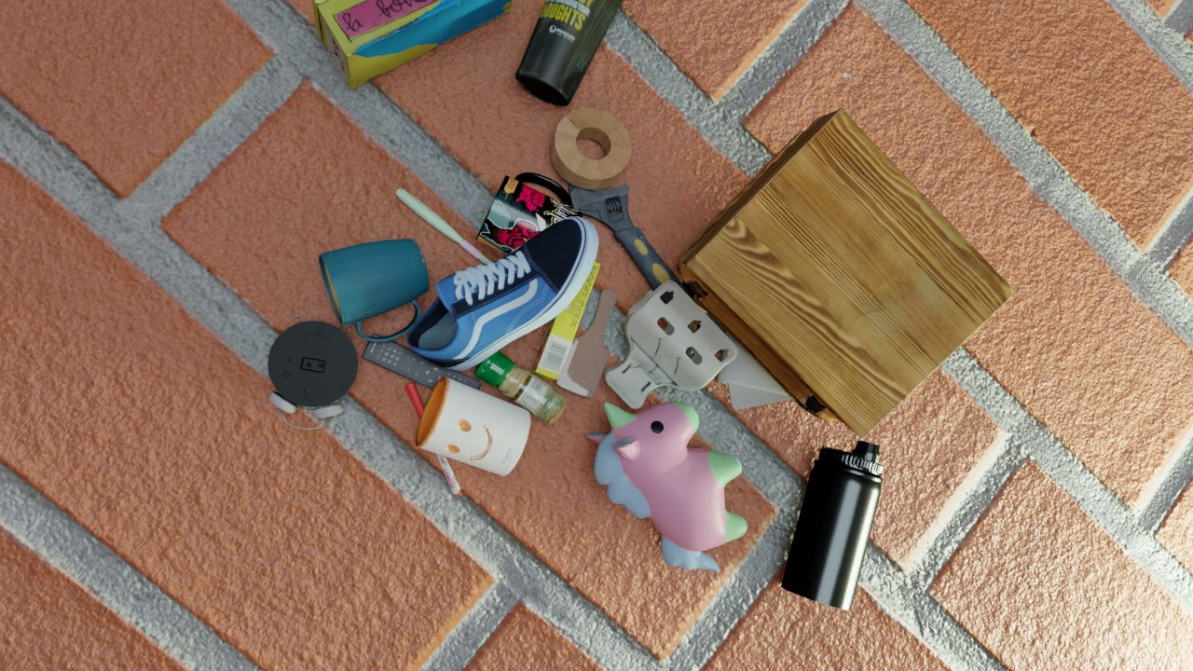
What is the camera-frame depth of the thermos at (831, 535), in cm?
104.8
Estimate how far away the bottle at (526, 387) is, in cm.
99.5
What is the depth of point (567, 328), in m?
0.996
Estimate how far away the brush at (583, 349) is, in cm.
103.1
